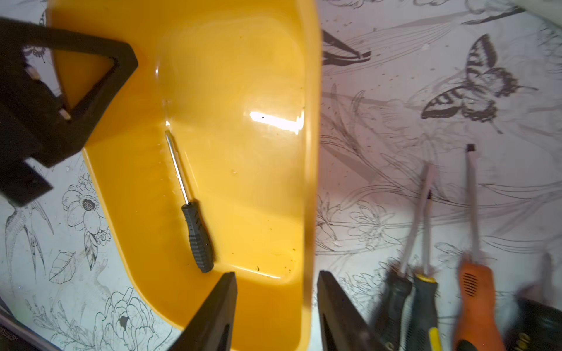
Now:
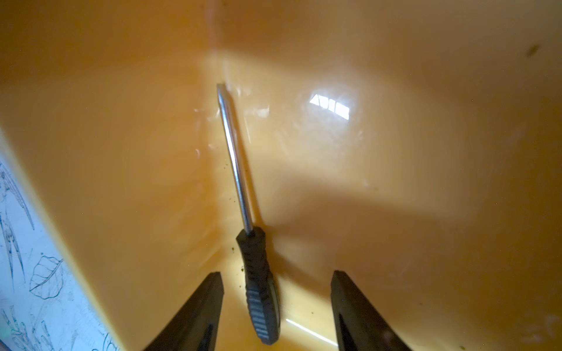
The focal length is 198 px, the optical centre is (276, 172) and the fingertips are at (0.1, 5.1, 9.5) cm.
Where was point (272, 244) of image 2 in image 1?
[200, 209]
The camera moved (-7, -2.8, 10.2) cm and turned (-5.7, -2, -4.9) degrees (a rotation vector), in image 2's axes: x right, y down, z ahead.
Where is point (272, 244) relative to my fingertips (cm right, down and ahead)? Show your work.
Same point in image 1: (200, 209)
Lens distortion: small
Corrected for the turn = (200, 209) rotated by (5.7, 2, 4.9) degrees = (207, 182)
Parallax in x = 207 − 272 = -65 px
Pixels from centre = 207 − 276 = -69 px
Depth = (focal length × move right − pixels from centre × move ahead) / parallax = (198 × (-7) − (-69) × 10.2) / (-65) = (-1386 − (-703.8)) / (-65) = -682.2 / (-65) = 10.5 cm
Right of the camera ≈ -0.2 cm
Down from the camera ≈ 3.6 cm
From the fingertips = (right, down, depth) − fingertips = (-0.2, 3.6, 10.5) − (0.1, 5.1, 9.5) = (-0.3, -1.5, 1.0) cm
Would closing now pinch that exact spot? no
